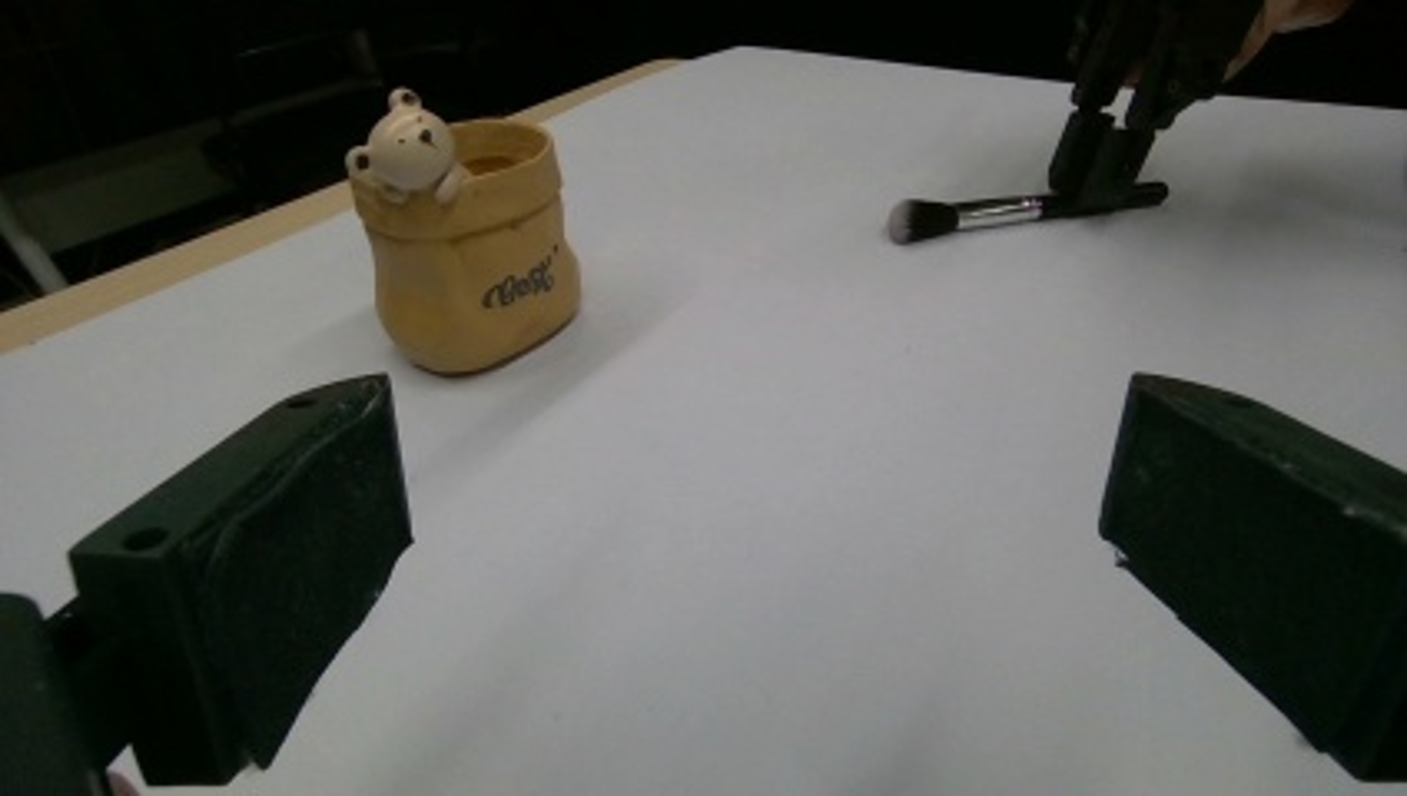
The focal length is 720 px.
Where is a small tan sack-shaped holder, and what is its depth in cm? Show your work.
Location: (456, 184)
Opposite edges: (443, 125), (493, 362)
Size in pixels = √((493 - 443)² + (362 - 125)²) = 242 px
Actual size ≈ 9.1 cm
Distance = focal length · actual size / size in pixels = 720 · 9.1 / 242 = 27.1 cm
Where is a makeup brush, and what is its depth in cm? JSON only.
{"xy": [924, 220], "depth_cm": 35.5}
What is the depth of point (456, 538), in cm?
22.4
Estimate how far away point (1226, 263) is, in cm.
33.2
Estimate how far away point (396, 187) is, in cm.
23.7
